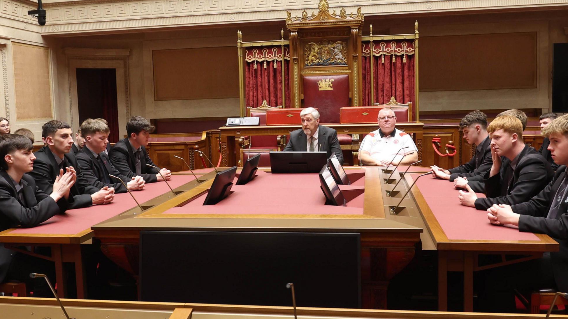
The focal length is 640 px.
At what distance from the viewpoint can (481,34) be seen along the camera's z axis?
430 inches

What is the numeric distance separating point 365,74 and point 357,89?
334mm

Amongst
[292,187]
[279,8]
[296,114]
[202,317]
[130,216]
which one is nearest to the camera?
[202,317]

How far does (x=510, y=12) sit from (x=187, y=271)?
366 inches

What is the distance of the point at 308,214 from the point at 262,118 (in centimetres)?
604

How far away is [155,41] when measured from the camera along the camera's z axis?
39.6 ft

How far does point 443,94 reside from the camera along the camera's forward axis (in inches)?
444

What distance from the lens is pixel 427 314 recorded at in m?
1.62

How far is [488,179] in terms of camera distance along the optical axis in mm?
4366

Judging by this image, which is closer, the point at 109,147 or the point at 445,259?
the point at 445,259

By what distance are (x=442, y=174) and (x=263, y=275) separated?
269 cm

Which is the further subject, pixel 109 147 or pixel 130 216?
pixel 109 147

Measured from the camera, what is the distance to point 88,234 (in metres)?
3.06

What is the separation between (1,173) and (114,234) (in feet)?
3.43

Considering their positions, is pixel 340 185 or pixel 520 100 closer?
pixel 340 185

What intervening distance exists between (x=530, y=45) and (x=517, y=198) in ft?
26.4

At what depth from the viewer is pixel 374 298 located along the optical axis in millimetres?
2773

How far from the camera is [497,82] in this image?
11066 millimetres

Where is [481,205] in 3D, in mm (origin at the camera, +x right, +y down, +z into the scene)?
(1059, 247, 3386)

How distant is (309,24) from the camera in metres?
9.60

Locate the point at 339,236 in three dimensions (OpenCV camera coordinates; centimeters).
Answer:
(21, 29, 242)

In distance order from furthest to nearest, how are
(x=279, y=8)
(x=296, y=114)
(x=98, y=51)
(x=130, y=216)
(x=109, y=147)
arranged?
(x=98, y=51)
(x=279, y=8)
(x=296, y=114)
(x=109, y=147)
(x=130, y=216)

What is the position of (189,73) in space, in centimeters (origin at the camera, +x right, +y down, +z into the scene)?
(-174, -159, 1215)
